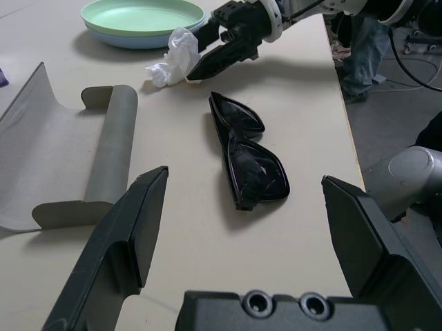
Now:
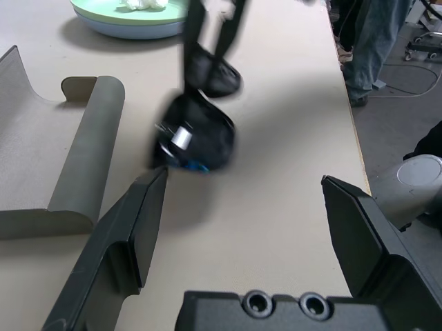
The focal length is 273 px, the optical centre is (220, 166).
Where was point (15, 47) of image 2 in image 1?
[42, 63]
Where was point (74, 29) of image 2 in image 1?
[85, 43]
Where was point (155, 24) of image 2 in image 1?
[160, 34]
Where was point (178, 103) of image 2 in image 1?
moved
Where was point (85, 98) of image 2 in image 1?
[102, 106]
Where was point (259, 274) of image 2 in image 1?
[262, 250]
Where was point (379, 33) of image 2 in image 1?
[378, 28]
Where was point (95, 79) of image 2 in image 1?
[112, 88]
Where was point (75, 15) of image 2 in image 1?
[86, 29]
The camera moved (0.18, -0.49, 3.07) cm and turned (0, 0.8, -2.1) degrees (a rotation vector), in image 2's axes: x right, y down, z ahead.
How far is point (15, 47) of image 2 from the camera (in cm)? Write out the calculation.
Match in image 1: (42, 63)
Lens distortion: small
Without the rotation = (42, 63) rotated by (0, -0.8, 2.1) degrees = (40, 55)
Parallax in x = 40 − 15 = 25 px
Pixels from centre = 40 − 220 = -180 px
Depth = (focal length × move right − pixels from centre × move ahead) / parallax = (273 × 0.18 − (-180) × 3.07) / 25 = (49.14 − (-552.6)) / 25 = 601.74 / 25 = 24.1 cm
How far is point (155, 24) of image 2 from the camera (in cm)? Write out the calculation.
Match in image 1: (160, 34)
Lens distortion: small
Without the rotation = (160, 34) rotated by (0, -0.8, 2.1) degrees = (161, 31)
Parallax in y = 31 − 24 = 7 px, too small to triangulate
Depth ≈ 36.1 cm
